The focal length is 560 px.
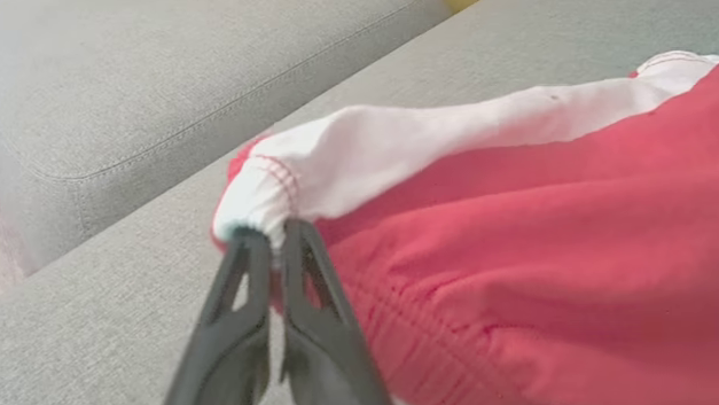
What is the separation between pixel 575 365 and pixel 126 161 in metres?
0.462

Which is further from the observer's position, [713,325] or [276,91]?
[276,91]

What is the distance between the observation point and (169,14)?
70.3cm

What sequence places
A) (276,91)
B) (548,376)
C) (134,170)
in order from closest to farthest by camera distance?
(548,376) → (134,170) → (276,91)

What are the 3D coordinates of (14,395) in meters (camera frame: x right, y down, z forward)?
(-0.156, 0.088, 0.235)

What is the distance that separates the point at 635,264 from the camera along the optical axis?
5.20 inches

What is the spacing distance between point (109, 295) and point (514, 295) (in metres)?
0.226

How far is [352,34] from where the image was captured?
653mm

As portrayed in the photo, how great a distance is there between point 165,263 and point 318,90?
369 millimetres

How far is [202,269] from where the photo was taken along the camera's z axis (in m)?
0.283

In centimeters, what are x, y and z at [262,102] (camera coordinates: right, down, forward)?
(-10.2, -10.5, 57.9)

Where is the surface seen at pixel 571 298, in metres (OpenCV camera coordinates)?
(0.044, 0.020, 0.127)

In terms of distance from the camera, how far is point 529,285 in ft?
0.417

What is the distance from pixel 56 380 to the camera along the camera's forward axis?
237 mm

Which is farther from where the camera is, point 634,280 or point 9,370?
point 9,370

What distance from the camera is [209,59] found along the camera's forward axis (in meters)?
0.596

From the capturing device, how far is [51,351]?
0.835 ft

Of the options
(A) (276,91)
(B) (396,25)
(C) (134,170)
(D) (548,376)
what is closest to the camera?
(D) (548,376)

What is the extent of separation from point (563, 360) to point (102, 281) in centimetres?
24.7

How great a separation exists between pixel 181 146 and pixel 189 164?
0.019m

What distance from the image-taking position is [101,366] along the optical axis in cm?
23.9

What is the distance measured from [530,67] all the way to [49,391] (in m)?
0.347
